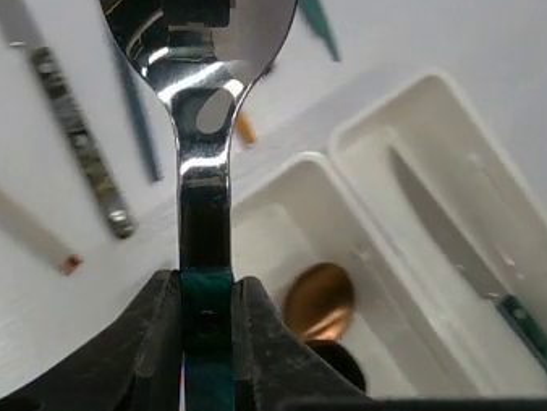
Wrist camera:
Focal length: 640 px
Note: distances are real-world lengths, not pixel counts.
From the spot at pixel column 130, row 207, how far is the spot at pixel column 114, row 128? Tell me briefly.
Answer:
4.7 centimetres or so.
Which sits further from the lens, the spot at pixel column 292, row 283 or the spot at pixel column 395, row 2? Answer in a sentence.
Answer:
The spot at pixel column 395, row 2 is the more distant one.
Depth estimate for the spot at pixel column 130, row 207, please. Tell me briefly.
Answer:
Around 34.6 centimetres.
